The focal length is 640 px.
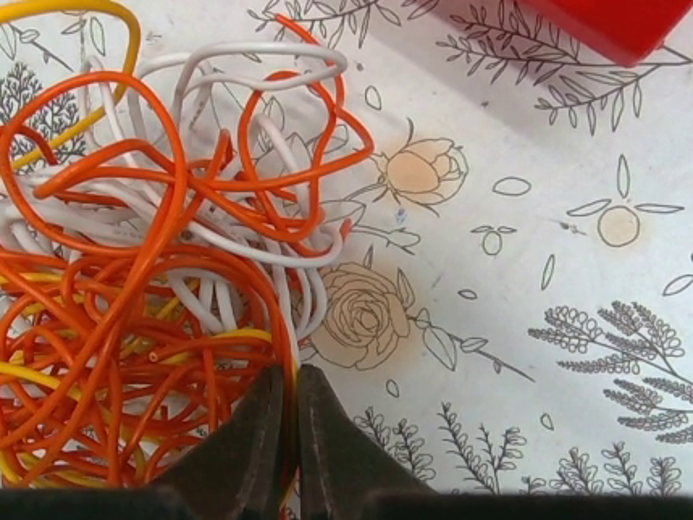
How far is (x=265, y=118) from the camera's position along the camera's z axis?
157 mm

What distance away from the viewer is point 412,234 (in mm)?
158

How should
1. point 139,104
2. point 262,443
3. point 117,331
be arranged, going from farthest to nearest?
point 139,104
point 117,331
point 262,443

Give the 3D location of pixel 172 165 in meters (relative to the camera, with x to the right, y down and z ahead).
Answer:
(-0.037, -0.020, 0.135)

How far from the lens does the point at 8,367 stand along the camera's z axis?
0.416 ft

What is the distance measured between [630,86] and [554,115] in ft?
0.056

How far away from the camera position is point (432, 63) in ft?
0.515

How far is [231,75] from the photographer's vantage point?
158mm

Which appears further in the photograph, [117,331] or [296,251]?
[296,251]

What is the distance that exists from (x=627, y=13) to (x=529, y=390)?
83 millimetres

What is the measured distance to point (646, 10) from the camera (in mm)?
116

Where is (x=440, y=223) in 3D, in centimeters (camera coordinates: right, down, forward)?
(2.2, -0.9, 15.7)

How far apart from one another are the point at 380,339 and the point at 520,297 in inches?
1.38

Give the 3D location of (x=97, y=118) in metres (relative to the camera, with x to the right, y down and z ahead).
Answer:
(-0.066, -0.038, 0.167)

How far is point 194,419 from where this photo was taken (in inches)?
5.62

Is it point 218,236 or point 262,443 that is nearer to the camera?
point 262,443

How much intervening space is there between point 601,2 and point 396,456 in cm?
10.9

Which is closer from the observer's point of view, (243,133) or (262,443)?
(262,443)

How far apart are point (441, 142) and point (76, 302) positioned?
0.092 metres

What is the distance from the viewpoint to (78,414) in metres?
0.120

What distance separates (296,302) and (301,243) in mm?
17

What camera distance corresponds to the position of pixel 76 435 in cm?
13.0

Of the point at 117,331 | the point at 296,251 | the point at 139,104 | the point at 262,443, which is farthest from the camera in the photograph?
the point at 139,104
